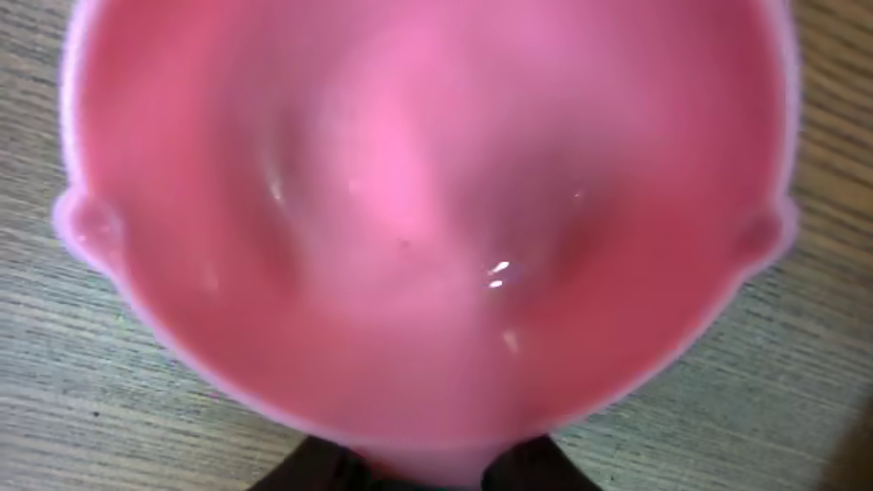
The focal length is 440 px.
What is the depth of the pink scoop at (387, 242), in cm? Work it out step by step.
True size ≈ 14.4 cm
Endpoints: (66, 242), (789, 242)
Apparent size = 789 - 66 = 723 px
Depth = focal length * true size / apparent size = 440 * 14.4 / 723 = 8.8 cm
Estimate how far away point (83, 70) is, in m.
0.074
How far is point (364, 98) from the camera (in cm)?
7.9
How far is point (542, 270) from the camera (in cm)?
9.0
